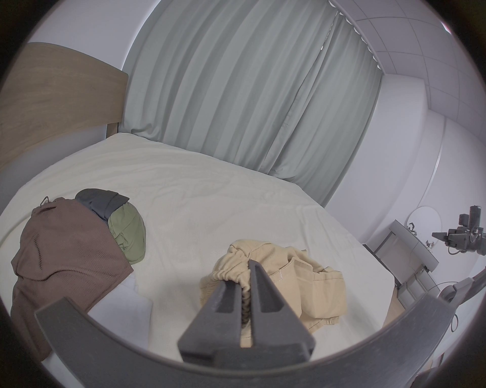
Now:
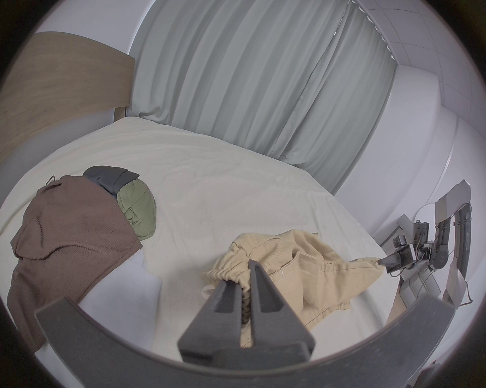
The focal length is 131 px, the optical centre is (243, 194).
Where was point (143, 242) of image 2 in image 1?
[133, 266]
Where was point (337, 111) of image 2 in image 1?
[325, 124]
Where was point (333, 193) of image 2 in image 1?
[324, 205]
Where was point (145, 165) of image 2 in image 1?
[135, 186]
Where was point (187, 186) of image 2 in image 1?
[176, 208]
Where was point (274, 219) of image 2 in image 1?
[262, 238]
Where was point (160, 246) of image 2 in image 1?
[150, 270]
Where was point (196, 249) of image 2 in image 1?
[183, 272]
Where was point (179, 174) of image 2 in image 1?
[168, 195]
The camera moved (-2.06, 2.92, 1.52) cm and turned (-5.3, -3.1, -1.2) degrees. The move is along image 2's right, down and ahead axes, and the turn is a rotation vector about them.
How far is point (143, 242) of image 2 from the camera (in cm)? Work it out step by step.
In image 1: (133, 266)
Lens distortion: too large to triangulate
Depth ≈ 20.9 cm
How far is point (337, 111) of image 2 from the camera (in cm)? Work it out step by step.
In image 1: (325, 124)
Lens distortion: too large to triangulate
Depth ≈ 110.8 cm
